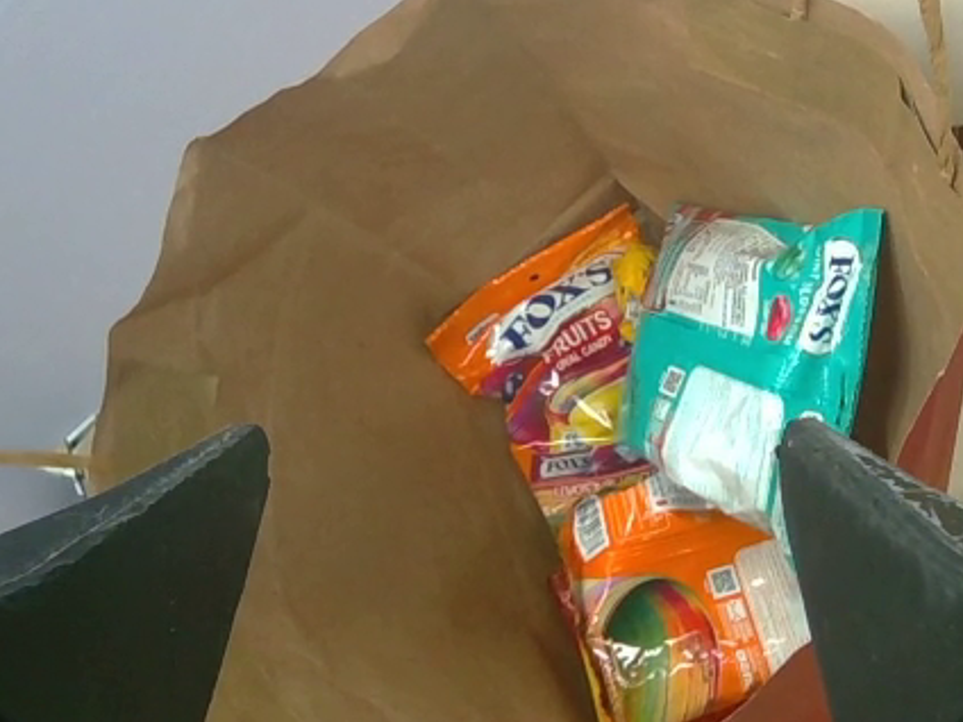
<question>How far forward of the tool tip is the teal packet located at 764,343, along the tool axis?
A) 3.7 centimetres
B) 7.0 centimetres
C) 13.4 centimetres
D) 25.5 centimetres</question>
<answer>C</answer>
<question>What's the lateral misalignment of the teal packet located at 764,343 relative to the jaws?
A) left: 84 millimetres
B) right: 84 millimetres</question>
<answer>B</answer>
